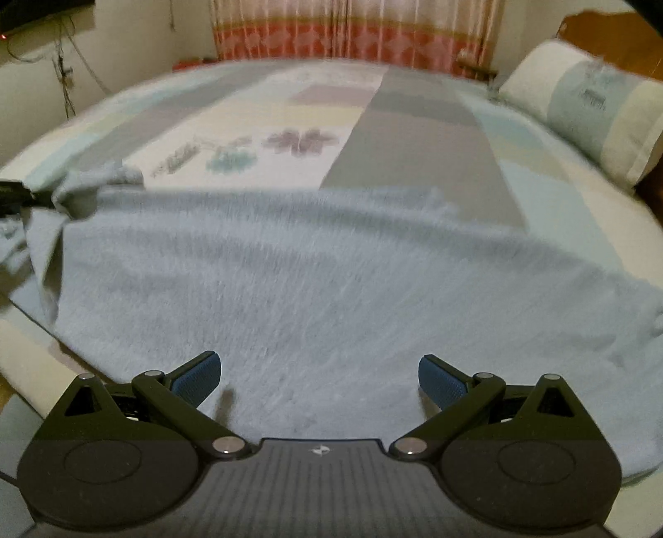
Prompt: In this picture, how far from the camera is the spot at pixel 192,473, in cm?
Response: 4.5

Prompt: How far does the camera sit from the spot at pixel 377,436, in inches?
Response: 5.8

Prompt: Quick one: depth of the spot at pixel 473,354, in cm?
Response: 18.2

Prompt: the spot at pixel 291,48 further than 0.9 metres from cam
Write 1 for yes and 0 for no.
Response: 1

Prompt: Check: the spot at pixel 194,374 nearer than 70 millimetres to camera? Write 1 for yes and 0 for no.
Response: 0

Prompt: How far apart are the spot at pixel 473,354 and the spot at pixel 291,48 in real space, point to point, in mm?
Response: 2596

